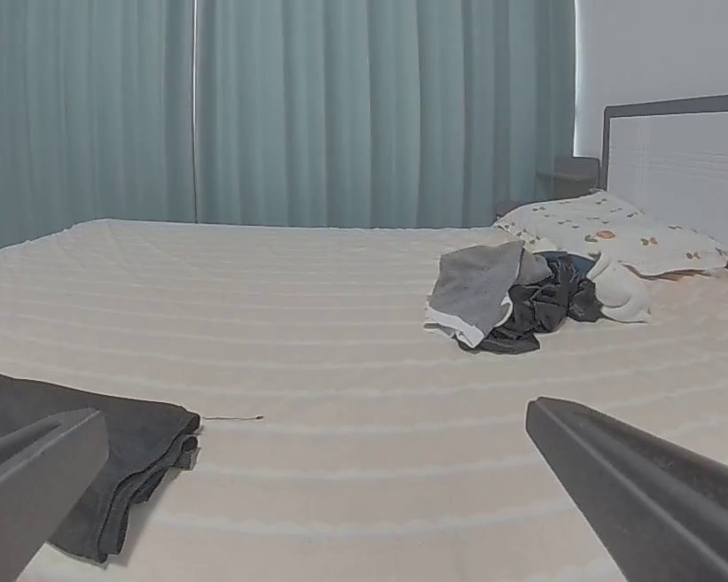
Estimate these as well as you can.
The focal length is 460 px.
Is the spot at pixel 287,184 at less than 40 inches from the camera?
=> no
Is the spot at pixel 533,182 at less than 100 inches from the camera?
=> yes
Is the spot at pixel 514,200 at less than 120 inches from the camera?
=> yes
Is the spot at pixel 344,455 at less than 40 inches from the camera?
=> yes
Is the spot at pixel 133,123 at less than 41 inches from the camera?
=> no
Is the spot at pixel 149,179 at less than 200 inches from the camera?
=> yes
